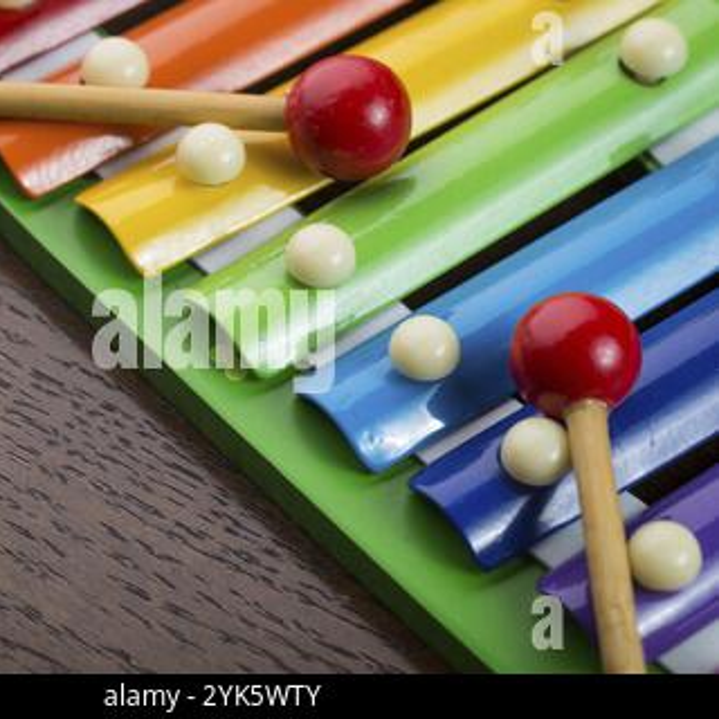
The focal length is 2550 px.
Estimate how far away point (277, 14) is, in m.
0.46
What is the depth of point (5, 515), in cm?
41.2
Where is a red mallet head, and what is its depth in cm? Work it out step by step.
Position in the image: (576, 353)
Edges: (511, 365), (639, 342)
Size in the image = √((639 − 511)² + (365 − 342)²) = 130 px
True size ≈ 2.0 cm
Depth = focal length × true size / size in the image = 2550 × 2.0 / 130 = 39.2 cm
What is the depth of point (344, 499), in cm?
40.3
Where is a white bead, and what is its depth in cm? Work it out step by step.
Position in the image: (663, 556)
Edges: (632, 538), (697, 576)
Size in the image = √((697 − 632)² + (576 − 538)²) = 75 px
True size ≈ 1.1 cm
Depth = focal length × true size / size in the image = 2550 × 1.1 / 75 = 37.4 cm
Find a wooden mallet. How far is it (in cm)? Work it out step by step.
Position in the image: (583, 394)
Edges: (565, 295), (623, 672)
Size in the image = √((623 − 565)² + (672 − 295)²) = 381 px
True size ≈ 5.8 cm
Depth = focal length × true size / size in the image = 2550 × 5.8 / 381 = 38.8 cm
